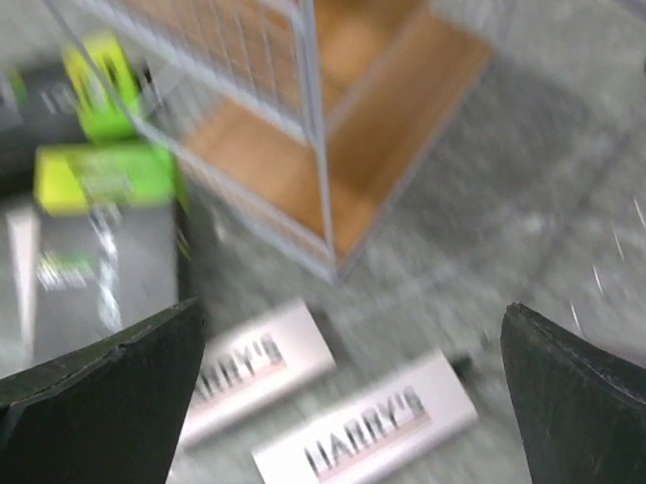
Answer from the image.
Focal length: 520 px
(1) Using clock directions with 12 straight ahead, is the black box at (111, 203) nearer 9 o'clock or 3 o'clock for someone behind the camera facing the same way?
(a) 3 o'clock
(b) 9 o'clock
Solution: b
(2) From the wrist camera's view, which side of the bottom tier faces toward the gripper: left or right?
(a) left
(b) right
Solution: a
